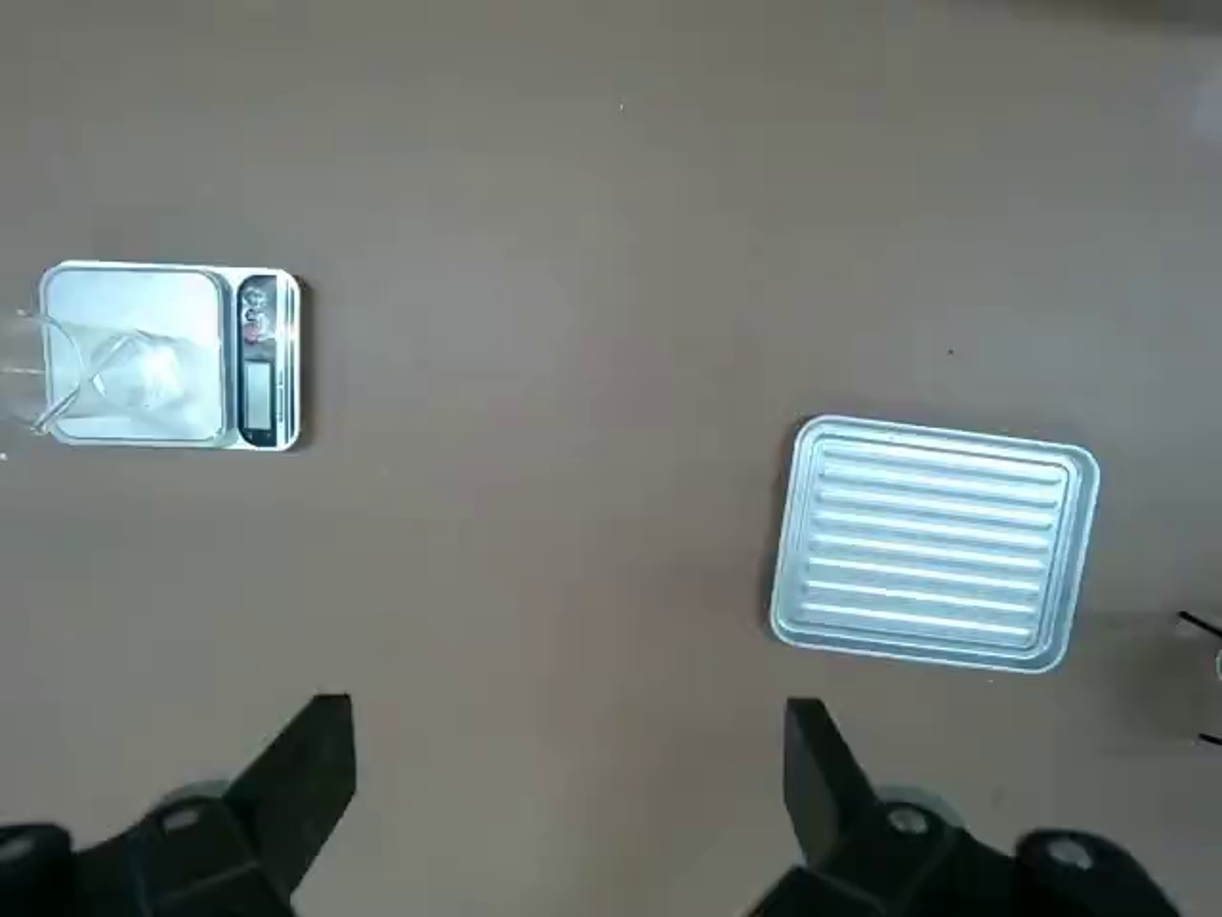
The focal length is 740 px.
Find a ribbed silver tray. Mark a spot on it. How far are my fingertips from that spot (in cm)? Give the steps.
Where the fingertips would meet: pixel (574, 709), depth ≈ 15.6 cm
Ribbed silver tray: pixel (936, 543), depth ≈ 63.1 cm
Ahead = object depth - fingertip depth = 63.1 - 15.6 = 47.5 cm
Right of the fingertips ≈ 28.4 cm
Down from the fingertips ≈ 1.3 cm
Straight-line distance = √(ahead² + right² + down²) = √(47.5² + 28.4² + 1.3²) = 55.4 cm
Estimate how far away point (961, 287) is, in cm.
60.9
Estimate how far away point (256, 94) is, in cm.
60.1
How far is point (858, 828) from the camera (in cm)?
9.6
